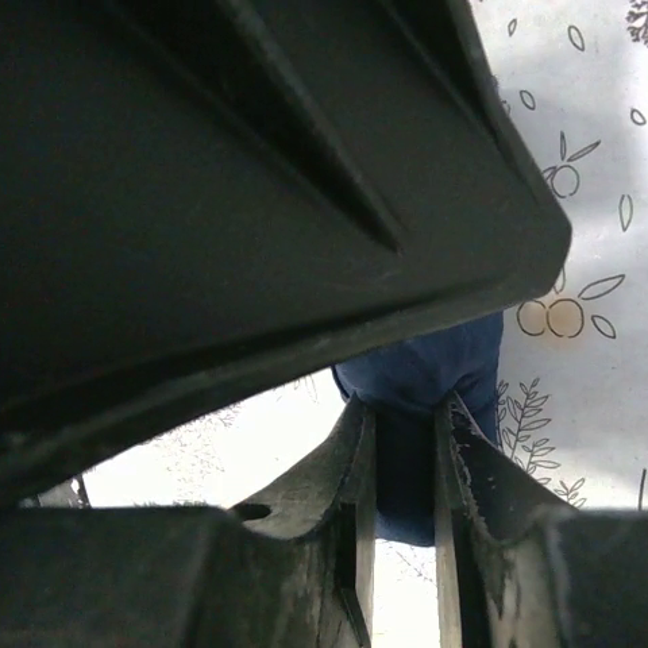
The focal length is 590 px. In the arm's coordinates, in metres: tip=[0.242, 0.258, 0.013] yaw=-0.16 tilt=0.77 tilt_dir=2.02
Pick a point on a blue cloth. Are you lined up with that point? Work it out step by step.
Blue cloth: pixel (404, 377)
Where the gripper would land, going straight down: (434, 384)
Gap right in the picture ≈ 0.011 m (measured in the arm's xy plane; from this camera angle, the point appears left of the landing spot)
Gap up in the picture ≈ 0.015 m
Picture right, in the arm's axes = (cos(yaw), sin(yaw)) = (cos(-0.16), sin(-0.16)) = (0.987, -0.159)
Picture up, in the arm's axes = (-sin(yaw), cos(yaw)) = (0.159, 0.987)
Move = gap right · picture right + gap up · picture up = 0.011 · (0.987, -0.159) + 0.015 · (0.159, 0.987) = (0.013, 0.013) m
Goal = tip + move = (0.242, 0.258) + (0.013, 0.013) = (0.255, 0.271) m
Distance to move = √(0.013² + 0.013²) = 0.018 m
Lined up (within 0.02 m)? 0.018 < 0.02, so yes
